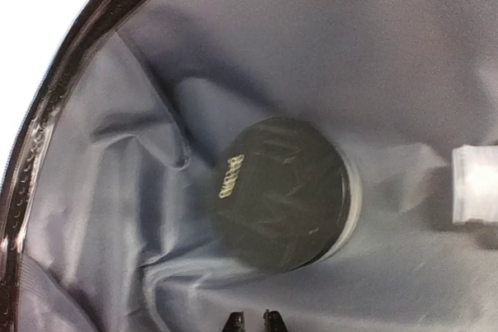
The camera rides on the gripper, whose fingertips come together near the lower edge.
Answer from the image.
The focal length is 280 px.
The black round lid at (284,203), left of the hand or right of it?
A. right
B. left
A

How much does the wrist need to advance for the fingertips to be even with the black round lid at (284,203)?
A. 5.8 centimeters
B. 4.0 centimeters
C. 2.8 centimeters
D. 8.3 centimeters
B

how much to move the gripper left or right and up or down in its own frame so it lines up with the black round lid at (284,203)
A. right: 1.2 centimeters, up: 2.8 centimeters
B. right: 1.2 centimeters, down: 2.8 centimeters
A

